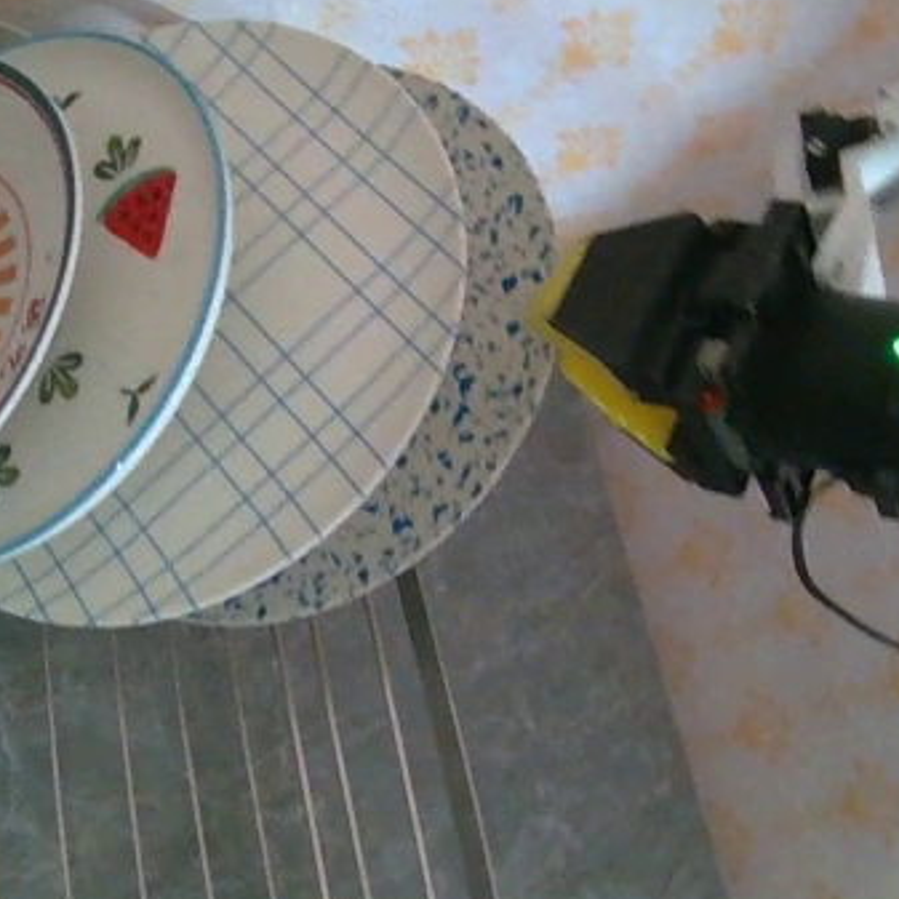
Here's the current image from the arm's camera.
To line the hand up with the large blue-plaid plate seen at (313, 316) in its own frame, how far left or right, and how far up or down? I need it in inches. 2.1 in to the left and 2.0 in down
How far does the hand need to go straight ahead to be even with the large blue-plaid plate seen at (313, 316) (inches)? 11.8 in
